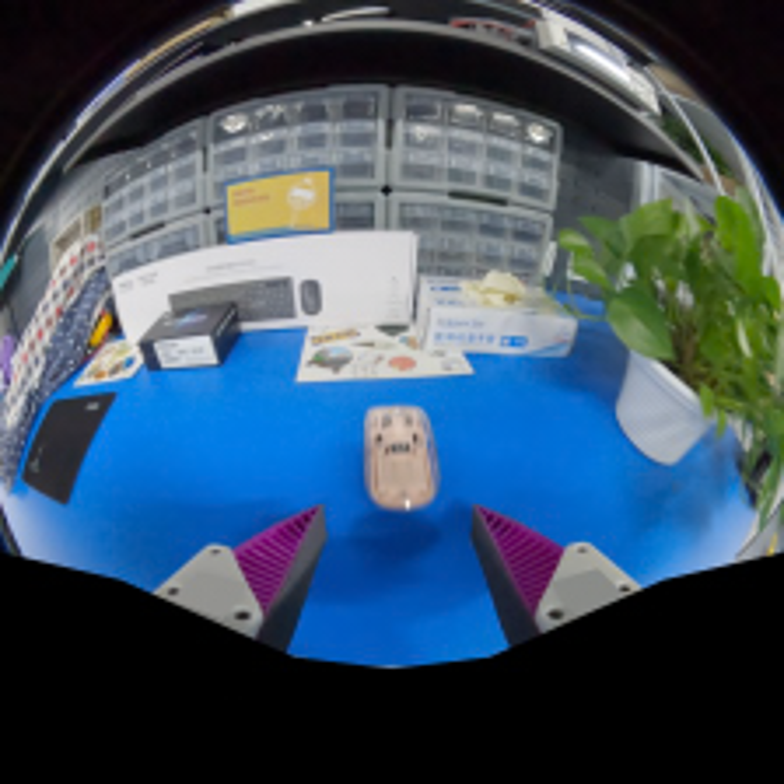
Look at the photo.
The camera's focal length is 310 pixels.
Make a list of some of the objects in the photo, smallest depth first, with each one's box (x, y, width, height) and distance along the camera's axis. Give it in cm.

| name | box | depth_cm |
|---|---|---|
| beige computer mouse | [364, 406, 74, 105] | 24.2 |
| illustrated paper card | [224, 168, 108, 74] | 32.6 |
| small black box | [140, 304, 98, 67] | 33.4 |
| illustrated paper card | [298, 326, 174, 56] | 39.6 |
| clear plastic drawer cabinet | [206, 192, 179, 53] | 39.8 |
| clear plastic drawer cabinet | [388, 192, 165, 95] | 44.1 |

